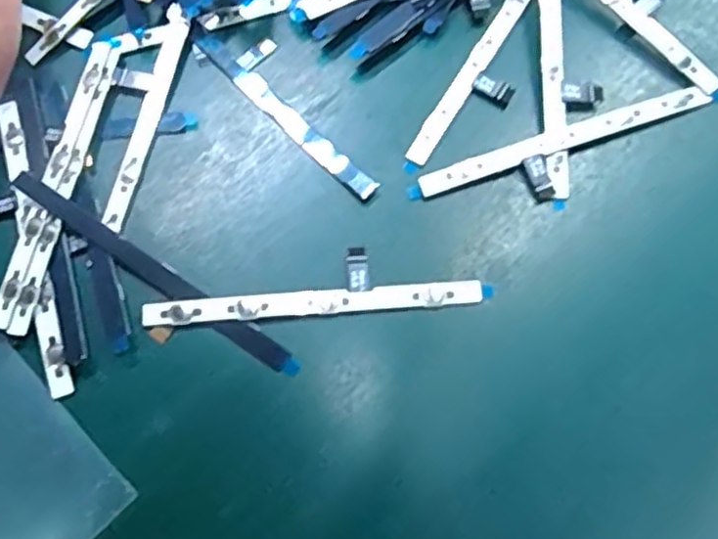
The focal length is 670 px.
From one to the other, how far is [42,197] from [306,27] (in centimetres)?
6.1

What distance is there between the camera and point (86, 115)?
129mm

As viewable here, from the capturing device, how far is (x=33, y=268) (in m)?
0.118

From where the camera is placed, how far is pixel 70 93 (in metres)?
0.132

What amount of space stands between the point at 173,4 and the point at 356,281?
0.223 ft

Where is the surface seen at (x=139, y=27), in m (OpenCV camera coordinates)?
(-0.045, -0.049, 0.136)

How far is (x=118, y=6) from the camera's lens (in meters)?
0.135

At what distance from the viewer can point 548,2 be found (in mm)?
133

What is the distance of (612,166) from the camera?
129 mm

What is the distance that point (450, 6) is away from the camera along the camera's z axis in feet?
0.453

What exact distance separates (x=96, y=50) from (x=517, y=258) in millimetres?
92

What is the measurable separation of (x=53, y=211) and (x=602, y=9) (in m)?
0.115

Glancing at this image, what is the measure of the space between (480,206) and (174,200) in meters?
0.057

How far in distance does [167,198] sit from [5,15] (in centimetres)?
4.5

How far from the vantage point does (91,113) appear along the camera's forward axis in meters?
0.129

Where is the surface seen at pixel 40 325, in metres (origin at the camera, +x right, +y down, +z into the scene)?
(-0.056, 0.010, 0.116)

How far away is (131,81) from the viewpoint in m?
0.132

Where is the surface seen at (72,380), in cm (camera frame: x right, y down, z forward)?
(-4.9, 1.9, 11.4)
